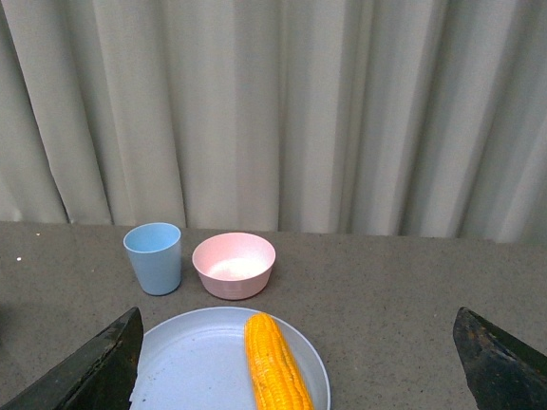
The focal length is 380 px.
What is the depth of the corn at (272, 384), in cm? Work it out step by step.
Physical size ≈ 4.8 cm
Edge pixels: (253, 389), (302, 378)
Size in the image = √((302 - 253)² + (389 - 378)²) = 50 px
Depth = focal length · physical size / size in the image = 380 · 4.8 / 50 = 36.5 cm
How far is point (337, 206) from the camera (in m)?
0.674
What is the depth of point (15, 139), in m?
0.628
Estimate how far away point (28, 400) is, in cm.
6.6
